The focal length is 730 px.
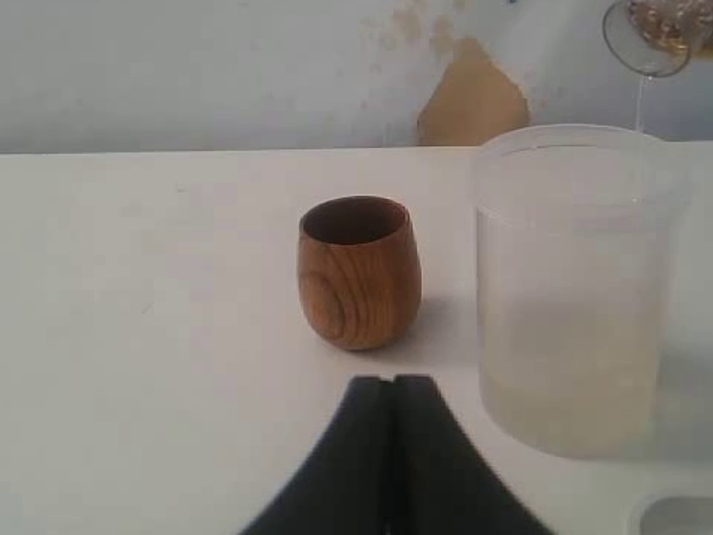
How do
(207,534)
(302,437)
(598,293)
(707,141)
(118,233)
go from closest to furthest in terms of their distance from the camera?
1. (598,293)
2. (207,534)
3. (302,437)
4. (118,233)
5. (707,141)

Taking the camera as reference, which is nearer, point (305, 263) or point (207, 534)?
point (207, 534)

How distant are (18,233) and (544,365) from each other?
448 mm

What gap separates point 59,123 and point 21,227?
0.194m

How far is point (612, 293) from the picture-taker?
318 millimetres

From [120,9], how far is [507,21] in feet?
1.167

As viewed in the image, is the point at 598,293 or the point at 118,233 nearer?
the point at 598,293

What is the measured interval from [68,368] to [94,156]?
1.107ft

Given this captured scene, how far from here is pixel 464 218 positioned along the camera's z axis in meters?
0.579

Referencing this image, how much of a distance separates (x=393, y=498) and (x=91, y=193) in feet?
2.028

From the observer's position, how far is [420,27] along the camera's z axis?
2.175 feet

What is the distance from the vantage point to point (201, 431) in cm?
40.7

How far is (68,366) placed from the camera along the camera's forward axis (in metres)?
0.459

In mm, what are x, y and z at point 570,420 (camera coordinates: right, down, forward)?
(104, 74, 363)

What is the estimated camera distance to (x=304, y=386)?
1.404 feet

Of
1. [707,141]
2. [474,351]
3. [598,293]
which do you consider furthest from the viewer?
[707,141]

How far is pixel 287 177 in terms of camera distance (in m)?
0.669

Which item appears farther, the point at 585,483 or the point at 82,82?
the point at 82,82

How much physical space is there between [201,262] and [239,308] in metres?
0.072

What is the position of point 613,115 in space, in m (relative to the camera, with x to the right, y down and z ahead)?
(0.248, -0.147, 0.699)

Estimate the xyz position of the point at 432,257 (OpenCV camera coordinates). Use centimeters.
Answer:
(5.5, -0.7, 53.0)

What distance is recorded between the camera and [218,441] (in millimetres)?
400

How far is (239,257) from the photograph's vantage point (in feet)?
1.815
